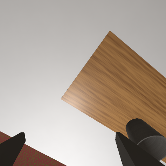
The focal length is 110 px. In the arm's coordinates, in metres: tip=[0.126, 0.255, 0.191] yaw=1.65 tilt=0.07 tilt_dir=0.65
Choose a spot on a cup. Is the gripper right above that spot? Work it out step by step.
Cup: at (150, 144)
Where the gripper would land: (75, 85)
Gap right in the picture ≈ 0.212 m
Gap up in the picture ≈ -0.170 m
Picture right, in the arm's axes = (cos(yaw), sin(yaw)) = (cos(1.65), sin(1.65)) = (-0.079, 0.997)
Picture up, in the arm's axes = (-sin(yaw), cos(yaw)) = (-0.997, -0.079)
Move = gap right · picture right + gap up · picture up = 0.212 · (-0.079, 0.997) + (-0.170) · (-0.997, -0.079) = (0.153, 0.225) m
Goal = tip + move = (0.126, 0.255) + (0.153, 0.225) = (0.279, 0.480) m
Distance to move = √(0.153² + 0.225²) = 0.272 m
Lined up (within 0.02 m)? 0.272 ≥ 0.02, so no
